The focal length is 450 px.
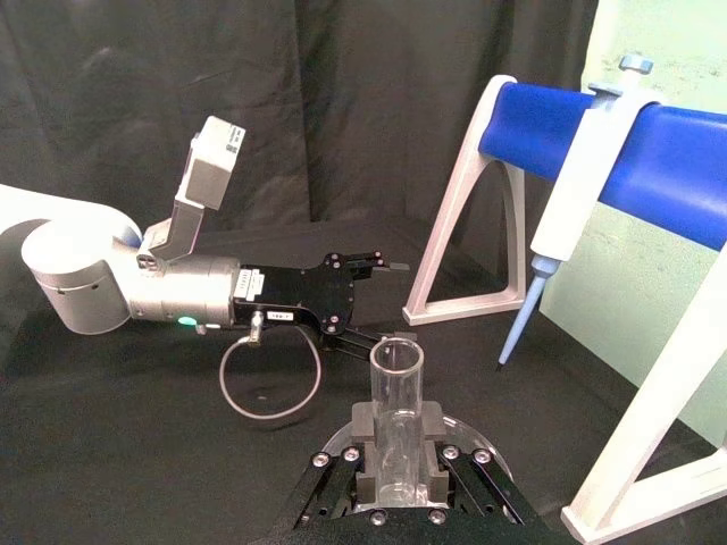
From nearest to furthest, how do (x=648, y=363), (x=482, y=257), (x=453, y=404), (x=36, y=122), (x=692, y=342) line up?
1. (x=692, y=342)
2. (x=453, y=404)
3. (x=36, y=122)
4. (x=648, y=363)
5. (x=482, y=257)

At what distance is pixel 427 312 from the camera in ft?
1.774

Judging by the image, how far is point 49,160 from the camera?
65.6cm

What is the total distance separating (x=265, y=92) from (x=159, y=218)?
0.895ft

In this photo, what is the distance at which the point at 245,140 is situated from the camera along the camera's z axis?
0.721 metres

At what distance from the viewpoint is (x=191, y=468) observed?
349 millimetres

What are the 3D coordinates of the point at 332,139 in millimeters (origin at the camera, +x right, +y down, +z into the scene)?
(-52, -230, 765)

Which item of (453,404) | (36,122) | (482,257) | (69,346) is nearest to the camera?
(453,404)

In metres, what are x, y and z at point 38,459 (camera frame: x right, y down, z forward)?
(-0.258, 0.148, 0.353)

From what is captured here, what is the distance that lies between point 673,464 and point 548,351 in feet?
0.519

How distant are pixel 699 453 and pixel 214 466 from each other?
405mm

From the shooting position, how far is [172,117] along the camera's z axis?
67.3 cm

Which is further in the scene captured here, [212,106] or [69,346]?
[212,106]

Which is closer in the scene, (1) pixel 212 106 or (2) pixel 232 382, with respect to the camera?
(2) pixel 232 382

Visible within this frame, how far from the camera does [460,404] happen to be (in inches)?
16.83

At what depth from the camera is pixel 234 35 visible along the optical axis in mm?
645

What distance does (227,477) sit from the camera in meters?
0.342

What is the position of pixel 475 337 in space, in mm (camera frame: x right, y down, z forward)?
(130, 75, 518)

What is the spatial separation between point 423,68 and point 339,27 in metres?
0.153

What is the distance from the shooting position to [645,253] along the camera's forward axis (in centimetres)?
73.5

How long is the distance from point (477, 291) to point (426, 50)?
412 mm

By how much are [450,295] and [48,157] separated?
61.6 centimetres

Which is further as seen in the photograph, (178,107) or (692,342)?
(178,107)
